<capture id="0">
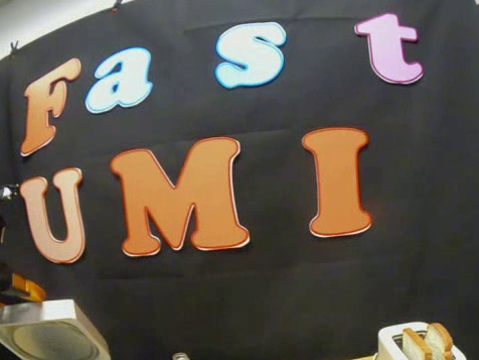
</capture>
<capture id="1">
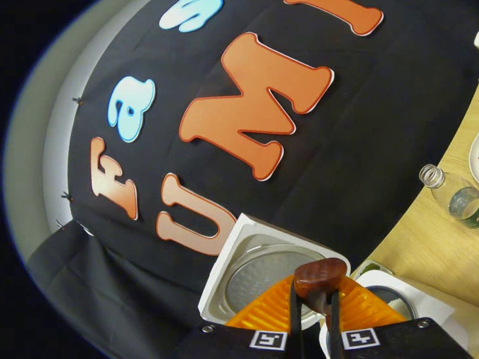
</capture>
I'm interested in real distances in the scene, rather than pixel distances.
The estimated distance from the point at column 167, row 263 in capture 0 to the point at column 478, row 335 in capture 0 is 974 mm.
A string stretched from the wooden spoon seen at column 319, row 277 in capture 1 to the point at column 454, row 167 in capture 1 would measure 534 mm.
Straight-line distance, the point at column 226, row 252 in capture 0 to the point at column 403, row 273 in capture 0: 481 mm.
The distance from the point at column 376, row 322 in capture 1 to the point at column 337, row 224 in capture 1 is 562 mm.
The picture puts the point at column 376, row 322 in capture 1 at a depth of 55 mm.
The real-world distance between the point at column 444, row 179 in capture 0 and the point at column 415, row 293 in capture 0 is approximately 378 mm.
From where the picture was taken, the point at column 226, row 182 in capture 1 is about 604 mm away.
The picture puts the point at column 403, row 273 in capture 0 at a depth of 737 mm.
